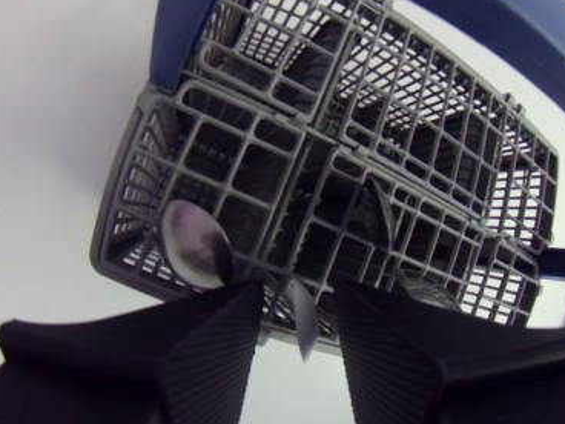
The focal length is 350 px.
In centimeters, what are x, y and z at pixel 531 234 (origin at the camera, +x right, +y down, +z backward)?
(14.2, 1.4, -16.2)

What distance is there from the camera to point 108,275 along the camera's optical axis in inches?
4.14

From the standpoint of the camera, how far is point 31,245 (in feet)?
0.637

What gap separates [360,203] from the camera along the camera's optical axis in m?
0.129

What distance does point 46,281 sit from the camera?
197 millimetres

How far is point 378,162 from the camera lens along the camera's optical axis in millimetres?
131

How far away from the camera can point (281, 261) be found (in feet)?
0.406

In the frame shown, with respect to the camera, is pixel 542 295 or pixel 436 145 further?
pixel 542 295

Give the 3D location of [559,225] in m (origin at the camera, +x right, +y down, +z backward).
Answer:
(0.358, 0.022, -0.347)

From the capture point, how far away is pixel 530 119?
0.328 meters

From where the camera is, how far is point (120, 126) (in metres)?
0.212

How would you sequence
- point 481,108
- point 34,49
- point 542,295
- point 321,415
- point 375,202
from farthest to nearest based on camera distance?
point 542,295 > point 321,415 > point 34,49 > point 481,108 > point 375,202

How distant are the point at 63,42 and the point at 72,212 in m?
0.125

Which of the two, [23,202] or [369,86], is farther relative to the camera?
[23,202]

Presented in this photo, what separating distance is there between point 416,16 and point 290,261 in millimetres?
290

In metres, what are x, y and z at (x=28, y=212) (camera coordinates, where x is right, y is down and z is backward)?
(-0.175, 0.003, -0.193)

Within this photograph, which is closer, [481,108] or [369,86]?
[369,86]

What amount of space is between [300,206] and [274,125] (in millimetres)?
31

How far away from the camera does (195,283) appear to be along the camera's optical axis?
10.6 centimetres

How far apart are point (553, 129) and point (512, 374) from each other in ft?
1.521

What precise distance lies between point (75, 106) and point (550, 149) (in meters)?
0.313

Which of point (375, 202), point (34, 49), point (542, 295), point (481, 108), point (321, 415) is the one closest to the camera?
point (375, 202)

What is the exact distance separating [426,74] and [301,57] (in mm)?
58
